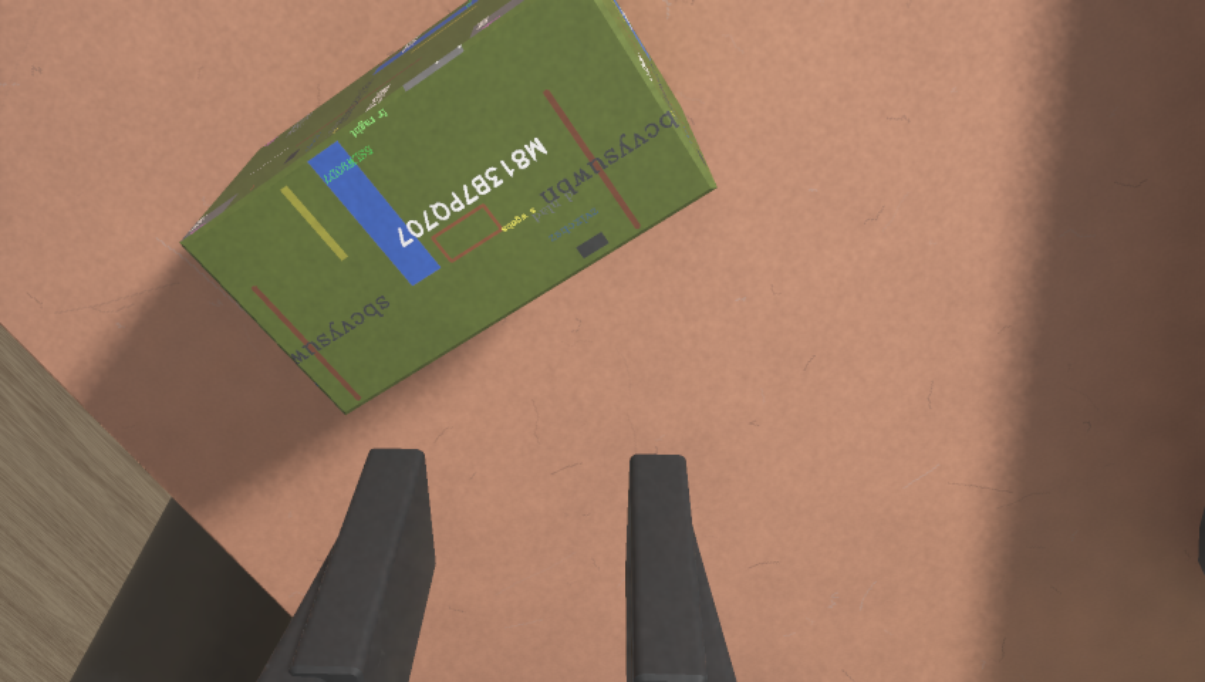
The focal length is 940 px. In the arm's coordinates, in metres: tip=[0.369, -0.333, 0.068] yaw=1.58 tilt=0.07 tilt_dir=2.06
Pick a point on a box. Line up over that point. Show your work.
Box: pixel (451, 189)
Where the gripper would land: (535, 288)
Gap right in the image ≈ -0.011 m
Gap up in the image ≈ 0.037 m
Image right, in the arm's axes = (cos(yaw), sin(yaw)) = (cos(1.58), sin(1.58)) = (-0.009, 1.000)
Image up, in the arm's axes = (-sin(yaw), cos(yaw)) = (-1.000, -0.009)
Move = gap right × image right + gap up × image up = -0.011 × (-0.009, 1.000) + 0.037 × (-1.000, -0.009) = (-0.037, -0.011) m
Goal = tip + move = (0.369, -0.333) + (-0.037, -0.011) = (0.332, -0.344) m
Length of the move = √((-0.037)² + (-0.011)²) = 0.039 m
Already lined up (within 0.02 m)? 0.039 ≥ 0.02, so no
